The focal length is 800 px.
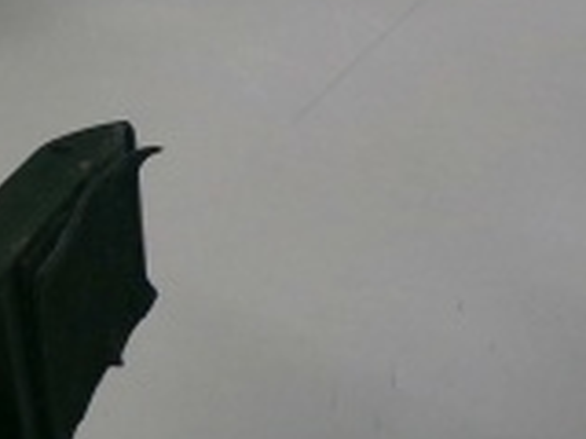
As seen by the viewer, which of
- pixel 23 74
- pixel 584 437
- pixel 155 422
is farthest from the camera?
pixel 23 74

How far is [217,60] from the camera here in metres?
0.269

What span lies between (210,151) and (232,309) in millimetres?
60

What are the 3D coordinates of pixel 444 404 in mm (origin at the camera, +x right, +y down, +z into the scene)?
(30, 37, 161)

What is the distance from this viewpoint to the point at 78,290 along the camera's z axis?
0.263 feet

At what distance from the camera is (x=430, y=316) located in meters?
0.177

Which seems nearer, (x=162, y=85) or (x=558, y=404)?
(x=558, y=404)

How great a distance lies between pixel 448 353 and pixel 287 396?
35 millimetres

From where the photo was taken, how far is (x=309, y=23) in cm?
27.5

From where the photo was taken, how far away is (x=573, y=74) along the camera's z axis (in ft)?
0.743

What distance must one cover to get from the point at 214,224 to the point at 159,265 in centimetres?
1.8

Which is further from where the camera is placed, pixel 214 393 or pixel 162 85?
pixel 162 85

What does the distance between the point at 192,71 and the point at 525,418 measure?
163 mm

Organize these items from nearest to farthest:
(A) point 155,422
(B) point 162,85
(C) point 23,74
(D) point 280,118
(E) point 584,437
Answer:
(E) point 584,437
(A) point 155,422
(D) point 280,118
(B) point 162,85
(C) point 23,74

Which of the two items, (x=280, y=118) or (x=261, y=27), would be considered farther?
(x=261, y=27)

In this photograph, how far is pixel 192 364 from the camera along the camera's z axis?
180 millimetres

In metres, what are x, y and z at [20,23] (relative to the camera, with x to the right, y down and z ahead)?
(-0.108, -0.078, 0.318)

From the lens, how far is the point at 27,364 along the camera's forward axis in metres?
0.072

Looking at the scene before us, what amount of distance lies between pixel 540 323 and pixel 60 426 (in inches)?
4.66

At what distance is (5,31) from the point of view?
31.5 cm

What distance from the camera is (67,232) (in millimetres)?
77

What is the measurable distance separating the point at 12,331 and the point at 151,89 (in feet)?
0.661

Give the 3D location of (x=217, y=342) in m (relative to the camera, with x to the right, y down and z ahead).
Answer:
(-0.017, 0.027, 0.183)
